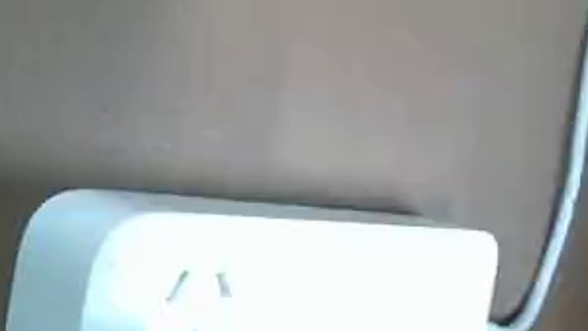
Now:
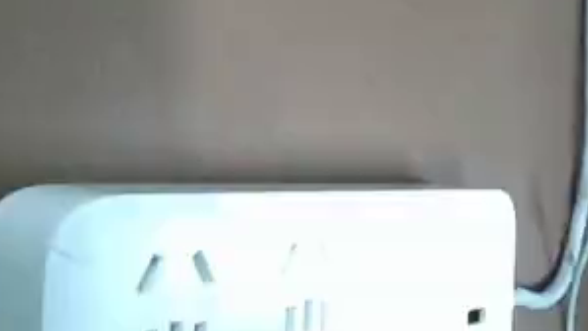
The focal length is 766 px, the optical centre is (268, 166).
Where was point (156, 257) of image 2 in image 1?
[185, 271]
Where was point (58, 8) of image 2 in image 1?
[117, 26]
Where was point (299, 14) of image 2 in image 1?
[327, 48]
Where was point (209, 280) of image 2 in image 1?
[227, 295]
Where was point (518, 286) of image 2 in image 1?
[490, 320]
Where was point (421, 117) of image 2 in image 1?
[422, 153]
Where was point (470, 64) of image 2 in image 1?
[472, 107]
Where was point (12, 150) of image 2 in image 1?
[61, 154]
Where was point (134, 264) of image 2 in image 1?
[166, 277]
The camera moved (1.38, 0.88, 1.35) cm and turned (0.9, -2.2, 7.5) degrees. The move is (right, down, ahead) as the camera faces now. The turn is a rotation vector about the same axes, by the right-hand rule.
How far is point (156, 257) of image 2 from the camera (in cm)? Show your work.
In image 1: (185, 271)
Lens distortion: small
Without the rotation = (185, 271) rotated by (-0.9, 2.2, -7.5) degrees = (230, 291)
Shift in x = 230 - 156 = 74 px
Pixels from centre = 230 - 268 = -38 px
Depth = (focal length * move right - pixels from centre * move ahead) / shift = (766 * 1.38 - (-38) * 1.35) / 74 = (1057.08 - (-51.3)) / 74 = 1108.38 / 74 = 15.0 cm
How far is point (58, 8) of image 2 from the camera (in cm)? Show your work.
In image 1: (117, 26)
Lens distortion: small
Without the rotation = (117, 26) rotated by (-0.9, 2.2, -7.5) degrees = (132, 58)
Shift in x = 132 - 58 = 74 px
Pixels from centre = 132 - 268 = -136 px
Depth = (focal length * move right - pixels from centre * move ahead) / shift = (766 * 1.38 - (-136) * 1.35) / 74 = (1057.08 - (-183.6)) / 74 = 1240.68 / 74 = 16.8 cm
